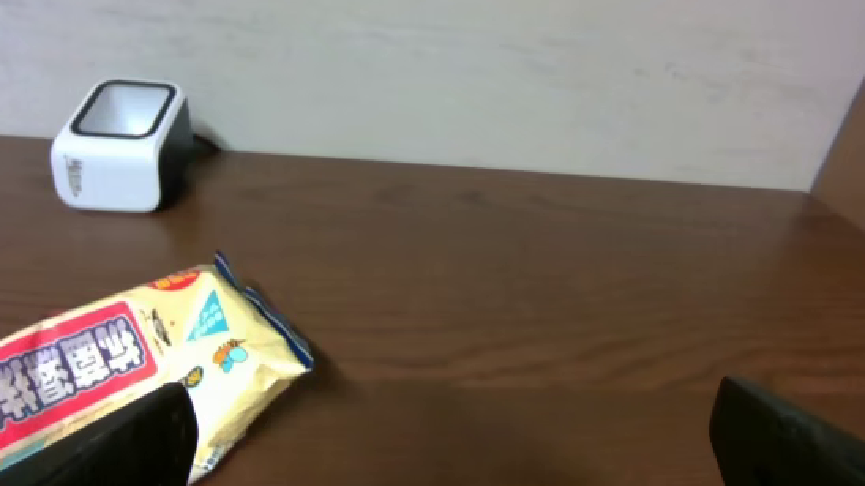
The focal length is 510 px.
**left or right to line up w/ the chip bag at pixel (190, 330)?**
Should be left.

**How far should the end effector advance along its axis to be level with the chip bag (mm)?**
The chip bag: 151 mm.

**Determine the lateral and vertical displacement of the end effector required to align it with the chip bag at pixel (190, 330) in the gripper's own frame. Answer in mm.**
You'd move 134 mm left and 82 mm down.

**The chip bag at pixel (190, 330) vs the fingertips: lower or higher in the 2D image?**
In the 2D image, the chip bag at pixel (190, 330) appears higher than the fingertips.

